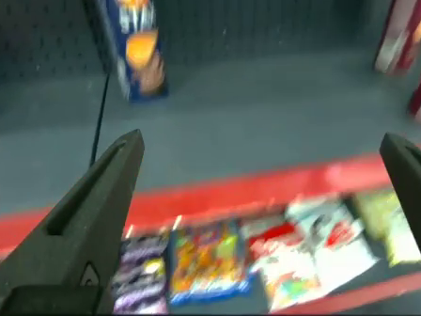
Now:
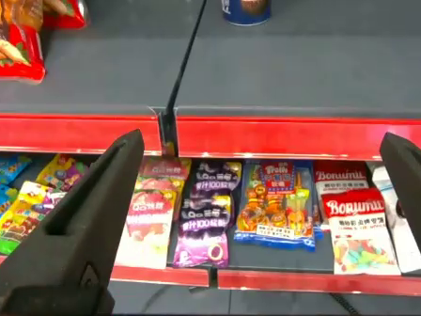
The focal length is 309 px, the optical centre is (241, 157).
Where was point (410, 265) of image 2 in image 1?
[335, 283]
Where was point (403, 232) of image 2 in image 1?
[324, 253]
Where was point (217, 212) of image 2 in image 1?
[150, 279]
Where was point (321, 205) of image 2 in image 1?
[249, 247]
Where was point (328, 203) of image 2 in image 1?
[255, 243]
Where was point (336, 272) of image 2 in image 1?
[272, 309]
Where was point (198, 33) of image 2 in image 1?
[104, 115]
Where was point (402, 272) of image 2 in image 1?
[330, 291]
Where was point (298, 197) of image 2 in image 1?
[226, 245]
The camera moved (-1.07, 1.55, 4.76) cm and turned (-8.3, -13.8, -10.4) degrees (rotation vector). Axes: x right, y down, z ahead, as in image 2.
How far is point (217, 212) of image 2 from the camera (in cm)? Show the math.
Same point in image 1: (150, 279)
Lens distortion: small
Corrected for the turn = (150, 279) rotated by (8.3, 13.8, 10.4) degrees = (214, 215)
Shift in x = 214 - 217 = -3 px, too small to triangulate
Depth by eye ≈ 65.5 cm
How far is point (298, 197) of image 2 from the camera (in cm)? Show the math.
Same point in image 1: (226, 245)
Lens distortion: small
Corrected for the turn = (226, 245) rotated by (8.3, 13.8, 10.4) degrees = (289, 202)
Shift in x = 289 - 298 = -9 px, too small to triangulate
Depth by eye ≈ 65.1 cm
